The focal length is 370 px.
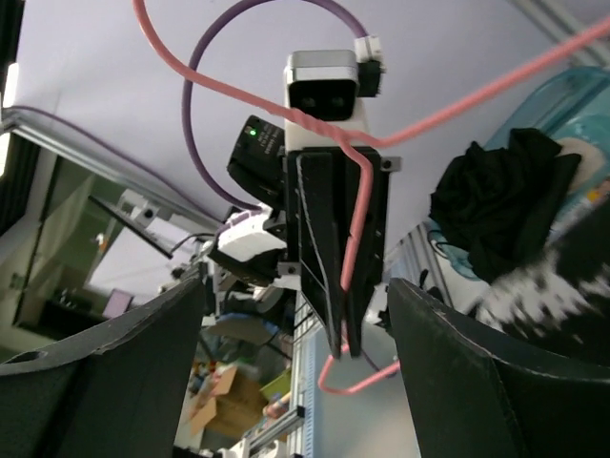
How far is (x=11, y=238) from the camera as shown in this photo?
377.2 centimetres

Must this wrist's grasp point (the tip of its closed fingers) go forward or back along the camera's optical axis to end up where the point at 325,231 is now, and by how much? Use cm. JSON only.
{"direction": "forward", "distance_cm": 7.9}

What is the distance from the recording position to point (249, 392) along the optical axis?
2811 millimetres

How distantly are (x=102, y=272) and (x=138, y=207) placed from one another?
3.037 meters

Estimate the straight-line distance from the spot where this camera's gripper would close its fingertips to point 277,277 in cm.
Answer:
46.4

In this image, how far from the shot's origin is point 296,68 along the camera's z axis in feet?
0.697

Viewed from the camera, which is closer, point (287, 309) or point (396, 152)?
point (396, 152)

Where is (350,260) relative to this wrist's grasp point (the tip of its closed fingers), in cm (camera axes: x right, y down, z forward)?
(2.9, -0.5, 6.0)

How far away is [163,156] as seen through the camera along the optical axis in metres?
0.847

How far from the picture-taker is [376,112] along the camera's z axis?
0.744 metres

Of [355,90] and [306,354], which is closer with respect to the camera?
[355,90]

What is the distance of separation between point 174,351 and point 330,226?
0.440 ft

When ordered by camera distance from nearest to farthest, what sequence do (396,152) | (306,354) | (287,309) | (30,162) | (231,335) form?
(396,152) → (306,354) → (287,309) → (231,335) → (30,162)

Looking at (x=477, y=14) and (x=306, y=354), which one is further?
(x=306, y=354)

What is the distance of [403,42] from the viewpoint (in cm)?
65.8

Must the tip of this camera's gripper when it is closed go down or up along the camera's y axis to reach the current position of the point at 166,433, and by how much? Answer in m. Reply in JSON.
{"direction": "down", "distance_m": 0.037}

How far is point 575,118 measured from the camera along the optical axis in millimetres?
656

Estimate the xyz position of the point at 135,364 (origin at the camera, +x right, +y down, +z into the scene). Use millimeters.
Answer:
(-39, 31, 86)

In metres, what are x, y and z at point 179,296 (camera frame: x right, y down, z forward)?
(-0.039, 0.020, 0.117)

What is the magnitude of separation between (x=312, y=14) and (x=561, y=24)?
1.333 feet

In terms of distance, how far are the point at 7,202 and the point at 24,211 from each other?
14.90 inches

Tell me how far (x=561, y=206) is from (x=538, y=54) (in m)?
0.322

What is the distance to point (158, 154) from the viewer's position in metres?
0.844

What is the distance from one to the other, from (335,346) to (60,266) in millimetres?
4951

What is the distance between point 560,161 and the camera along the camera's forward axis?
0.524m

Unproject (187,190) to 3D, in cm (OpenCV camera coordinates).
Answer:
(-28.5, -10.1, 90.3)

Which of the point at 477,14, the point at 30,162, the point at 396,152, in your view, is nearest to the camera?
the point at 477,14
